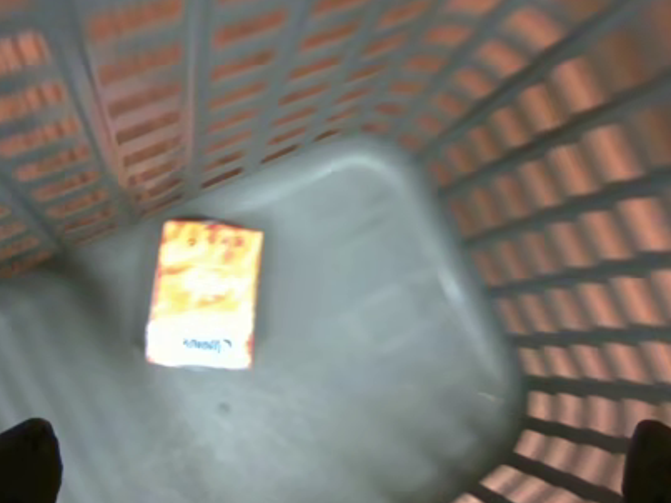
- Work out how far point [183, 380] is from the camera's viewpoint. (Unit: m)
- ~0.295 m
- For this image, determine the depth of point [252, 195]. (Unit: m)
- ~0.316 m
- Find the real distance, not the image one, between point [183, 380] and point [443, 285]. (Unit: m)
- ~0.169 m
